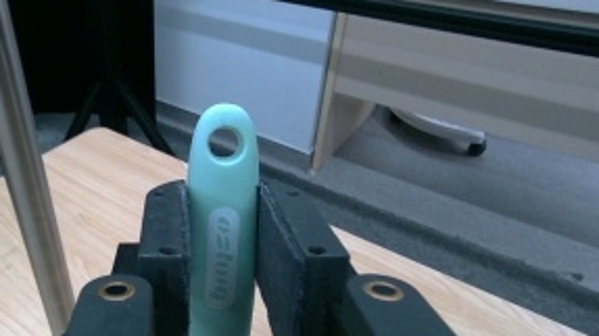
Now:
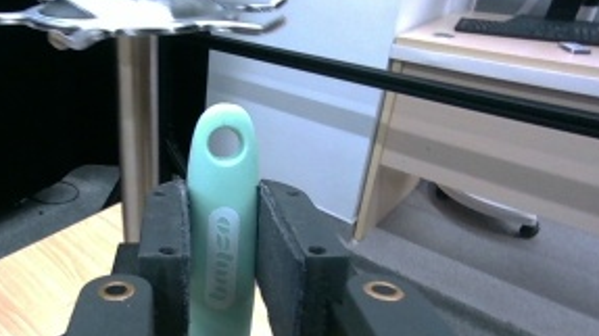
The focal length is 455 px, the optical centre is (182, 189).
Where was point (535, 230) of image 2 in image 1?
[482, 147]
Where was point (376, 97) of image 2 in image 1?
[327, 21]
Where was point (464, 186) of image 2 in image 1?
[415, 108]
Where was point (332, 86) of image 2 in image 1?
[283, 13]
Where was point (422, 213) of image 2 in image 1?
[377, 139]
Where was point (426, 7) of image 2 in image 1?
out of view
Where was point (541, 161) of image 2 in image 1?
[488, 77]
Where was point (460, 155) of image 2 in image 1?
[411, 77]
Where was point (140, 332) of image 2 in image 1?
on the gripper
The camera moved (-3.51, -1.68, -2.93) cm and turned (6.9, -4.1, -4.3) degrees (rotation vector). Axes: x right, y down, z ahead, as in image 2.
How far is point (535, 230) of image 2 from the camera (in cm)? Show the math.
Same point in image 1: (482, 147)
Lens distortion: small
Without the rotation = (482, 147) rotated by (-6.9, 4.1, 4.3) degrees = (531, 226)
Shift in x = 531 - 535 = -4 px, too small to triangulate
Estimated depth ≈ 169.5 cm
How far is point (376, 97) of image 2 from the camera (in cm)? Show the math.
Same point in image 1: (327, 21)
Lens distortion: small
Without the rotation = (327, 21) rotated by (-6.9, 4.1, 4.3) degrees = (368, 90)
Shift in x = 368 - 376 = -8 px, too small to triangulate
Estimated depth ≈ 142.1 cm
